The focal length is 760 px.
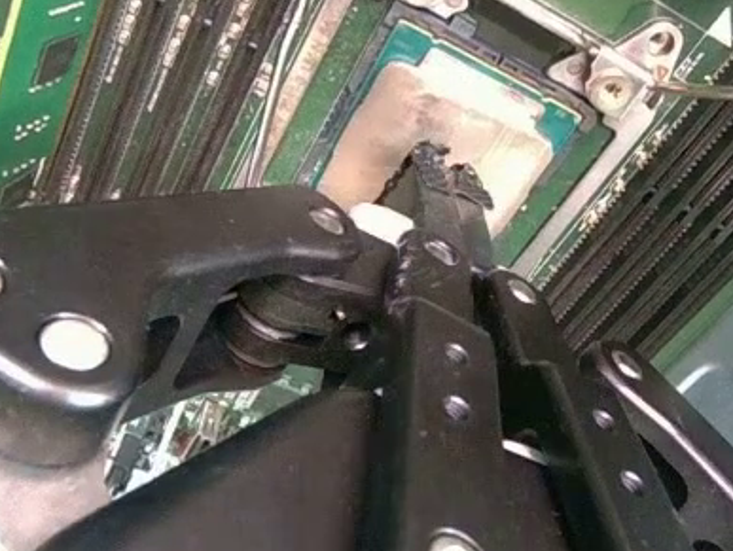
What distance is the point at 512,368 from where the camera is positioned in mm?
107

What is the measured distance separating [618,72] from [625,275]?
5.6cm

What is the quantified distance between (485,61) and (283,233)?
0.074 metres

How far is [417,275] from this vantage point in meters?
0.111

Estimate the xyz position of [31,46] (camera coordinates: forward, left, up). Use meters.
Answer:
(0.134, 0.060, 0.041)

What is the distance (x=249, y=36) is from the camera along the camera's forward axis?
15.7cm

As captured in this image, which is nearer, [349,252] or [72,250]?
[72,250]

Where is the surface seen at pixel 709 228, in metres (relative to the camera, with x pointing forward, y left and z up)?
(0.177, -0.082, 0.011)

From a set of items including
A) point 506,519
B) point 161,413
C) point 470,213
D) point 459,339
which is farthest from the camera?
point 161,413

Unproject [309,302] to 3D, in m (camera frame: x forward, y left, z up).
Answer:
(0.106, 0.008, -0.004)

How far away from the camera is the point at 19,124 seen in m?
0.147

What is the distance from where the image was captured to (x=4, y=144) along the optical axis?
0.480 feet

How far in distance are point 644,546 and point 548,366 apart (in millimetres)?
30

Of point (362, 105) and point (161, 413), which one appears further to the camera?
point (161, 413)

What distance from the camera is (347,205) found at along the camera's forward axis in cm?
17.3

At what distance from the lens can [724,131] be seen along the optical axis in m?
0.166

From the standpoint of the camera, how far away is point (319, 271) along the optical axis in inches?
4.16

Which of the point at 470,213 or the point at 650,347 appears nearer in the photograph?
the point at 470,213

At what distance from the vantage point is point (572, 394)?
97 mm

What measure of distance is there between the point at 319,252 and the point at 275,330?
13 millimetres

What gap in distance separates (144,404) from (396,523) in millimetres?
45

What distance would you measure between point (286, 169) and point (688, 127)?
92 mm

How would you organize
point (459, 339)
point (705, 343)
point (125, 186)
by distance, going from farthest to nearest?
point (705, 343)
point (125, 186)
point (459, 339)
